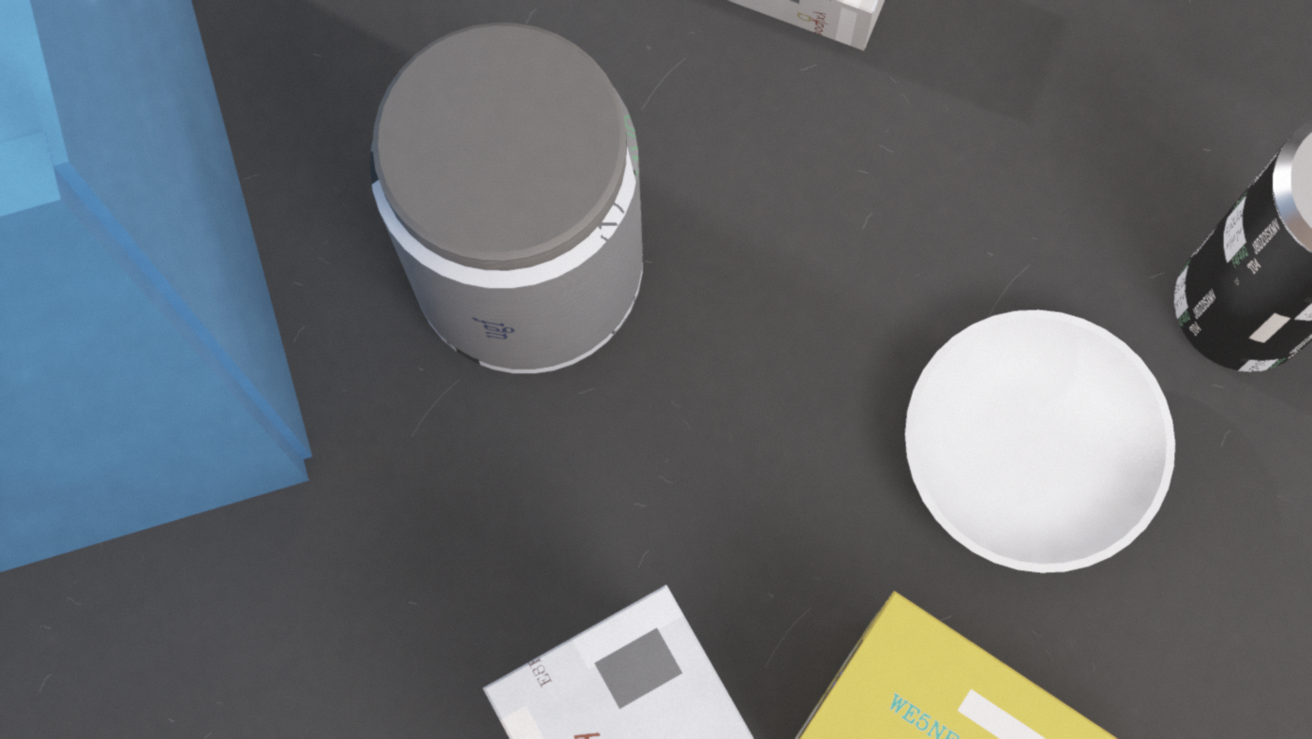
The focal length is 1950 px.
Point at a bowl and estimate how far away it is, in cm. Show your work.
Location: (1040, 441)
Edges: (944, 345), (1135, 536)
Size in the image = √((1135 - 944)² + (536 - 345)²) = 270 px
Real size ≈ 9.7 cm
Depth = focal length · real size / size in the image = 1950 · 9.7 / 270 = 70.1 cm
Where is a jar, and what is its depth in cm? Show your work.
Location: (512, 195)
Edges: (377, 203), (639, 192)
Size in the image = √((639 - 377)² + (203 - 192)²) = 262 px
Real size ≈ 8.5 cm
Depth = focal length · real size / size in the image = 1950 · 8.5 / 262 = 63.3 cm
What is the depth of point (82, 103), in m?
0.472
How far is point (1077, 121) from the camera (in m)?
0.761
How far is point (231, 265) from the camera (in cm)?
65.7
